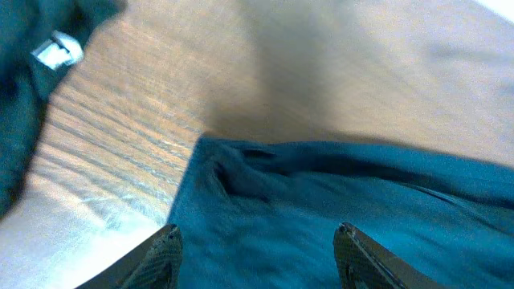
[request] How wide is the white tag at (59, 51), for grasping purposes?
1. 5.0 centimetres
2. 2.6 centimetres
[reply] 2
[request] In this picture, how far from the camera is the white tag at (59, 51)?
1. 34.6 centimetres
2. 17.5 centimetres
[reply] 2
